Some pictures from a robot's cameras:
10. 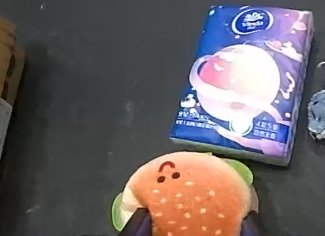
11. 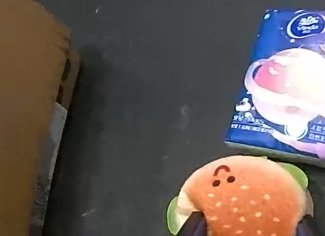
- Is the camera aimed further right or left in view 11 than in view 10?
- Left
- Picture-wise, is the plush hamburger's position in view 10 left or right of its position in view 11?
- Left
